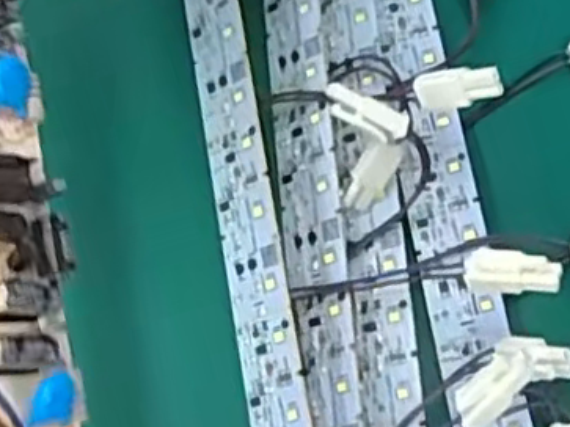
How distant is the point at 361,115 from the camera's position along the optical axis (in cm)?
27.8

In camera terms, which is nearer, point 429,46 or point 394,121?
point 394,121

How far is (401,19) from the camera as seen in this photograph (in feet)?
1.091

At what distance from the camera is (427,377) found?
0.945 feet

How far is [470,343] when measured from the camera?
299 millimetres

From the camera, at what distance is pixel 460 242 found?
30.7cm

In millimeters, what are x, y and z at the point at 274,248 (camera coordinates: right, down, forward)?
(-3, 11, 296)

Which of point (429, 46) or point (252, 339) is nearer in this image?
point (252, 339)

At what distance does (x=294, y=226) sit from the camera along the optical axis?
31.0 centimetres

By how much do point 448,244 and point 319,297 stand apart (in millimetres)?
47

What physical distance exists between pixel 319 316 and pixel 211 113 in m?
0.080

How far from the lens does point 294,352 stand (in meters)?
0.287

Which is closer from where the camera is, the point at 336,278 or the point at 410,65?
the point at 336,278

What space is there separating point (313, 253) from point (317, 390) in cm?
4.3

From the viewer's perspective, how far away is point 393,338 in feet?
0.964

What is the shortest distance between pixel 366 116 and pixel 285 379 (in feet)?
0.272

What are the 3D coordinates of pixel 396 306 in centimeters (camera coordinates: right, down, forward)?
(3.5, 2.9, 29.5)

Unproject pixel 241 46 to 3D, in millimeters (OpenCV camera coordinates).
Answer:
(-15, -56, 316)

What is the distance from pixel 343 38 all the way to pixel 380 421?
131mm

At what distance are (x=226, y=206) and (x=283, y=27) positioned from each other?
6.8 centimetres

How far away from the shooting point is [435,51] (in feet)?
1.073
